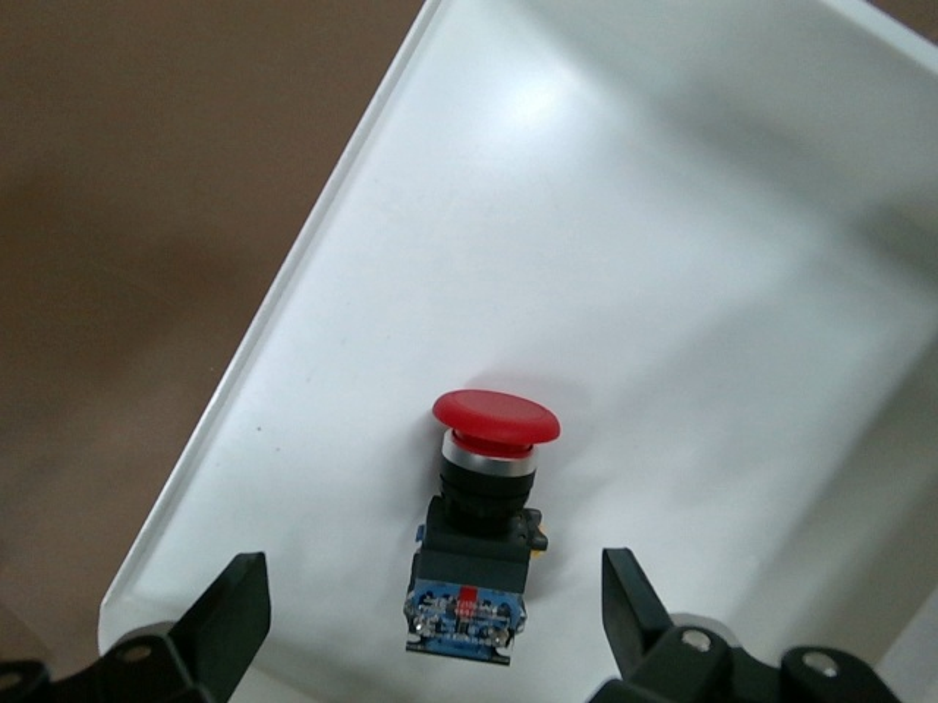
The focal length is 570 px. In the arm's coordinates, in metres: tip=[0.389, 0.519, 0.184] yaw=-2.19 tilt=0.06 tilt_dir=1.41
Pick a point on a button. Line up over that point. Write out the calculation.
Button: pixel (482, 520)
Going straight down, the gripper lands at: (435, 555)
Error right in the image ≈ 0.013 m
Error up in the image ≈ 0.009 m
Image right, in the arm's axes = (cos(yaw), sin(yaw)) = (cos(-2.19), sin(-2.19)) = (-0.580, -0.814)
Image up, in the arm's axes = (-sin(yaw), cos(yaw)) = (0.814, -0.580)
Move = error right × image right + error up × image up = 0.013 × (-0.580, -0.814) + 0.009 × (0.814, -0.580) = (0.000, -0.016) m
New position = tip + move = (0.389, 0.519) + (0.000, -0.016) = (0.389, 0.503) m
Distance to move = √(0.000² + (-0.016)²) = 0.016 m
Already lined up (within 0.02 m)? 0.016 < 0.02, so yes
